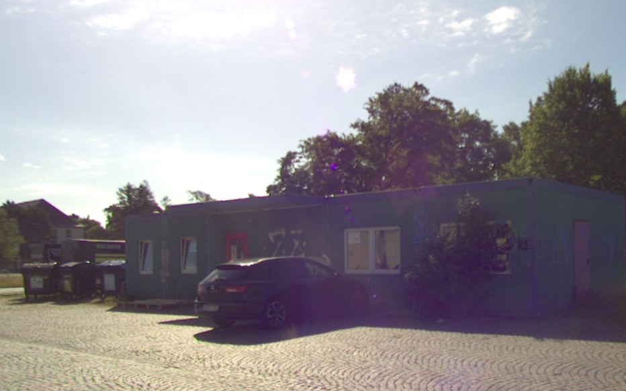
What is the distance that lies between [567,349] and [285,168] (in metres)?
37.6

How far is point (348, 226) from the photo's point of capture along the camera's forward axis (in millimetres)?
17475

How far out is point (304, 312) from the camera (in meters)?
14.0

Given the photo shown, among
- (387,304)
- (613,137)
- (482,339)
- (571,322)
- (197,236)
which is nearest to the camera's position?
(482,339)

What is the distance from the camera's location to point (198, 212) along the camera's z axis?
19.4 meters

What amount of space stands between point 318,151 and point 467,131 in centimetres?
3166

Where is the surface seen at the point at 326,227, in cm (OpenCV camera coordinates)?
(37, 83, 1805)

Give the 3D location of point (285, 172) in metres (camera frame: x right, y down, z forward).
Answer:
(-1.85, -1.57, 46.94)

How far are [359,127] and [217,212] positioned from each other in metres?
28.5

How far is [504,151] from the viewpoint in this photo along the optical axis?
245 feet

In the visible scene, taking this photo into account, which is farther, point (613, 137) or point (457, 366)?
point (613, 137)

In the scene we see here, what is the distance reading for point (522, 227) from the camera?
14.2 meters

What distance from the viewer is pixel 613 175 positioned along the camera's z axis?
3664 centimetres

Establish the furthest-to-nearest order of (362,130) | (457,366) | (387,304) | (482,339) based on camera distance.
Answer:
(362,130), (387,304), (482,339), (457,366)

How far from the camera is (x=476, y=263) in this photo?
14.5 m

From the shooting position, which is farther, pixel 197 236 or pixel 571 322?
pixel 197 236

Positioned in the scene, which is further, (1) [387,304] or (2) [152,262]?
(2) [152,262]

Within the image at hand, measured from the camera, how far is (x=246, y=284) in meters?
13.4

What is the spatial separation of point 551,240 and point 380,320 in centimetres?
426

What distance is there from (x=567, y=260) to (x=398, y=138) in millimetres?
30426

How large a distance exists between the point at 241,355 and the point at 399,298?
511cm

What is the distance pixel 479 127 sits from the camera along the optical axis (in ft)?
244

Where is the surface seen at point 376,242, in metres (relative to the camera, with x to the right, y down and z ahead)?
(1.63, 1.17, 17.04)
